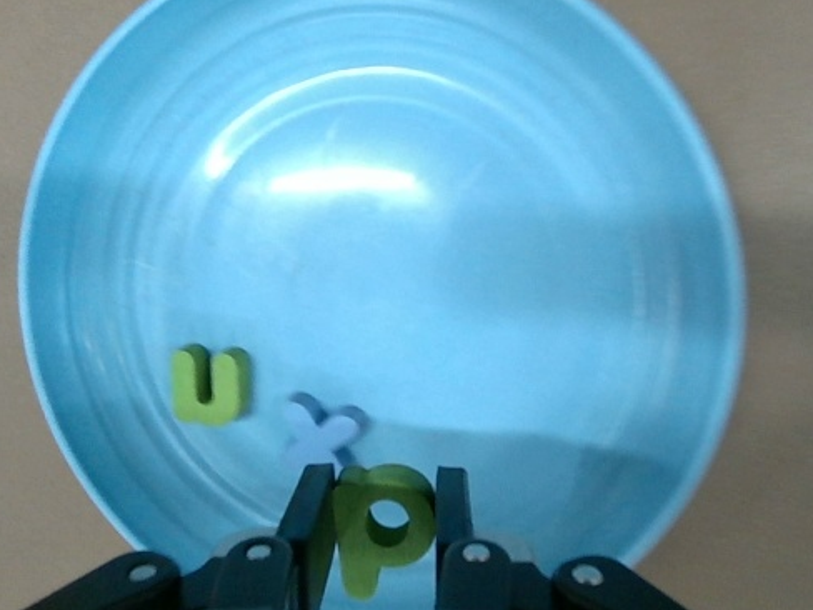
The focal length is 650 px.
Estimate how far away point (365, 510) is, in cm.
15.0
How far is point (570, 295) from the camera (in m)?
0.185
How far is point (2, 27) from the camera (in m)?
0.207
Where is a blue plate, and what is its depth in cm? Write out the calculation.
Position in the image: (372, 159)
Opposite edges: (20, 247), (737, 247)
Span in pixels = 737 - 20 = 717 px
Physical span ≈ 19.5 cm
Depth = focal length × physical span / span in pixels = 650 × 19.5 / 717 = 17.7 cm
